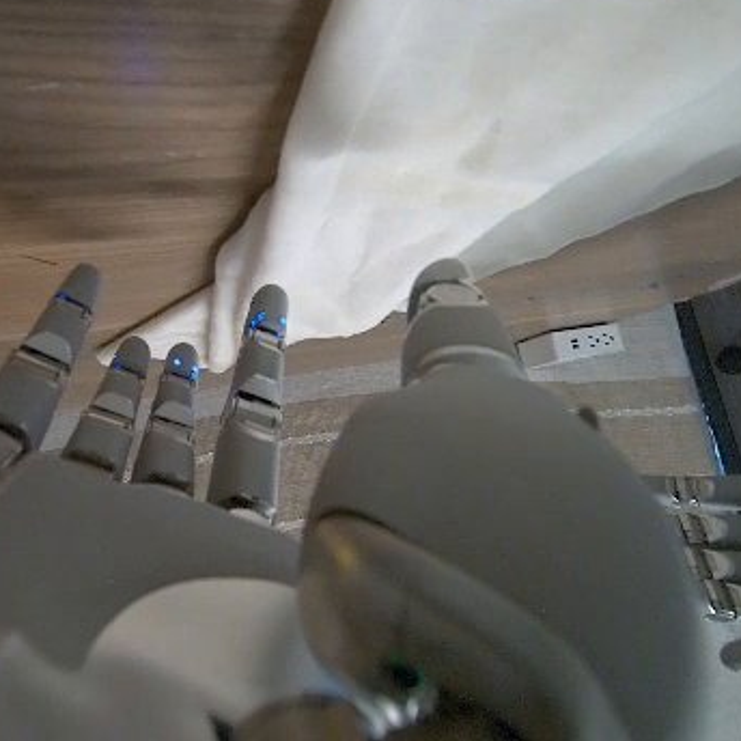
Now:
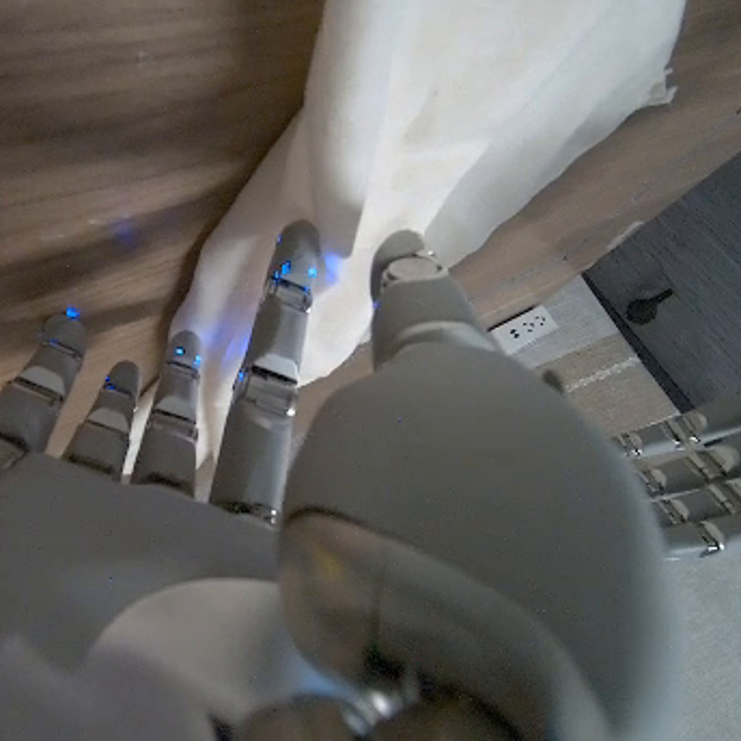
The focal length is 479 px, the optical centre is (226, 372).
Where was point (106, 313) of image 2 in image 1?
[196, 176]
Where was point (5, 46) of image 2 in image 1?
out of view
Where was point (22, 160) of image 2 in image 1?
[156, 23]
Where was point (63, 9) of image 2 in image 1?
out of view
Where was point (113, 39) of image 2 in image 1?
out of view
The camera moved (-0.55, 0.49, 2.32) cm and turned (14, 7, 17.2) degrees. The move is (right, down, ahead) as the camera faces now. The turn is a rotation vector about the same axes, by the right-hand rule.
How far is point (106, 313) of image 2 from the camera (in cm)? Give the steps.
Same point in image 1: (196, 176)
Lens distortion: small, but non-square pixels can throw off triangulation
Depth: about 17.2 cm
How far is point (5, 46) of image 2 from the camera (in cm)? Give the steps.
Same point in image 1: out of view, so can't triangulate
Depth: about 9.0 cm
